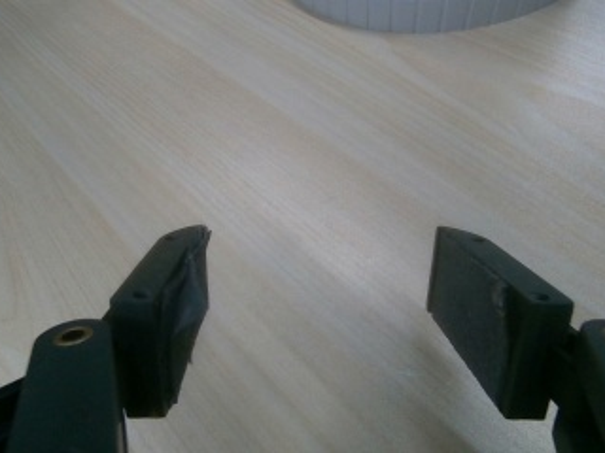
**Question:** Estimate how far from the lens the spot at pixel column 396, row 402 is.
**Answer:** 0.116m

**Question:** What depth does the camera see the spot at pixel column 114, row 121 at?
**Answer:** 0.182m

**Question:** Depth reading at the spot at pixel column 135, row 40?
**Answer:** 0.207m

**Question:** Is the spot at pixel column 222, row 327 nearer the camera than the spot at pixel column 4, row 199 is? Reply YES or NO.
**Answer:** YES

